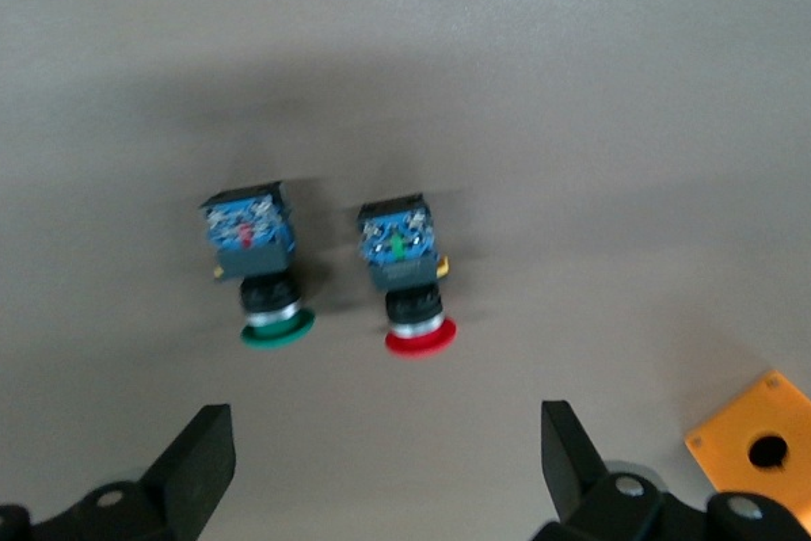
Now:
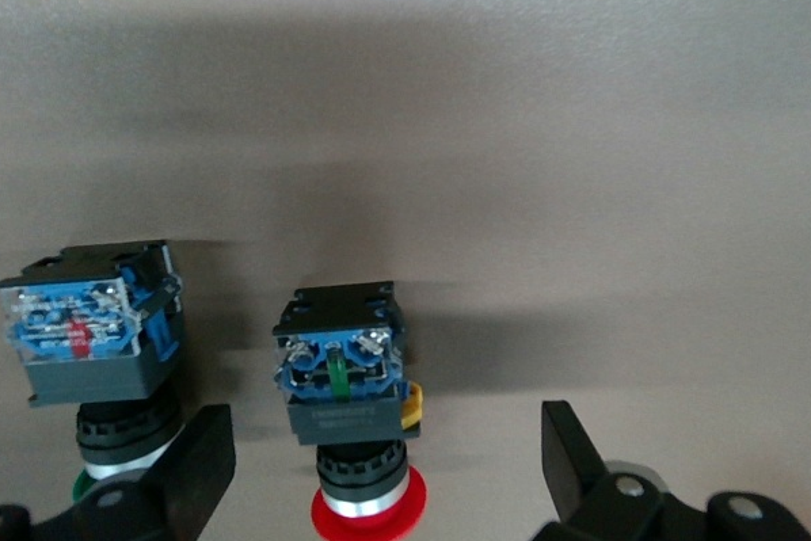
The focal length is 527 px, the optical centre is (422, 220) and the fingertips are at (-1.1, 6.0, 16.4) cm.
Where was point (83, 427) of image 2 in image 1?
[247, 293]
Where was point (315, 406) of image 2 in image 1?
[384, 265]
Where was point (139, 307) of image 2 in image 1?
[278, 213]
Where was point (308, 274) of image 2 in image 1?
[370, 193]
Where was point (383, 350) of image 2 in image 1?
[422, 226]
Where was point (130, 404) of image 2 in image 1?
[275, 275]
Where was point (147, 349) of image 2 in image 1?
[282, 241]
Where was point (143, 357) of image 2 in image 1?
[281, 244]
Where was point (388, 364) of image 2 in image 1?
[425, 233]
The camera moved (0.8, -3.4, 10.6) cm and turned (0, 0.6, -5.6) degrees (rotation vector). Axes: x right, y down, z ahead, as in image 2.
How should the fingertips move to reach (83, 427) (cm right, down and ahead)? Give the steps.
Same point in image 1: (247, 293)
Lens distortion: small
Without the rotation = (247, 293) rotated by (0, -0.6, 5.6) degrees = (235, 276)
Shift in x = 235 - 83 = 152 px
Pixels from centre = 235 - 422 = -187 px
Depth = (focal length * move right - pixels from centre * move ahead) / shift = (527 * 0.8 - (-187) * 10.6) / 152 = (421.6 - (-1982.2)) / 152 = 2403.8 / 152 = 15.8 cm
Right of the camera: about -10.3 cm
Down from the camera: about 6.3 cm
Offset = (right, down, depth) - fingertips = (-10.3, 6.3, 15.8) - (-1.1, 6.0, 16.4) = (-9.2, 0.3, -0.6) cm
Between the fingers? no
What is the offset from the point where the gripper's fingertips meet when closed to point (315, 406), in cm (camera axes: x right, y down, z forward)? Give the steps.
Same point in image 1: (384, 265)
Lens distortion: small
Without the rotation = (384, 265) rotated by (0, -0.6, 5.6) degrees = (374, 261)
Shift in y = 261 - 406 = -145 px
Pixels from centre = 261 - 220 = 41 px
Depth = (focal length * move down - pixels from centre * move ahead) / shift = (527 * (-3.4) - 41 * 10.6) / (-145) = (-1791.8 - 434.6) / (-145) = -2226.4 / (-145) = 15.4 cm
Right of the camera = (x - centre x) * depth / focal length = (315 - 422) * 15.4 / 527 = -3.1 cm
Down from the camera = (y - centre y) * depth / focal length = (406 - 220) * 15.4 / 527 = 5.4 cm
Offset = (right, down, depth) - fingertips = (-3.1, 5.4, 15.4) - (-1.1, 6.0, 16.4) = (-2.0, -0.6, -1.0) cm
Between the fingers? maybe
